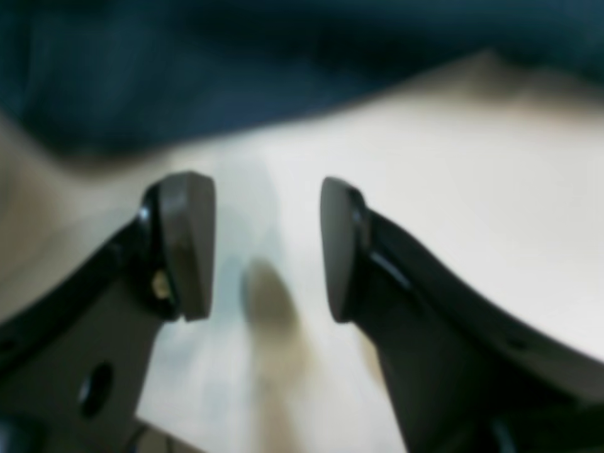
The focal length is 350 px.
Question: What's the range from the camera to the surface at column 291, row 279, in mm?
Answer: ~145 mm.

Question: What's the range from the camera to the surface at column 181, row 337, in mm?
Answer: ~147 mm.

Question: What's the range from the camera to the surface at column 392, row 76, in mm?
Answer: ~144 mm.

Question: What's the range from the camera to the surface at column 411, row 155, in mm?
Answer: ~143 mm.

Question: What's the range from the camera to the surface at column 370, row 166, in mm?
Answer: ~144 mm.

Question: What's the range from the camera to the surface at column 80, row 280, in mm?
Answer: ~68 mm.

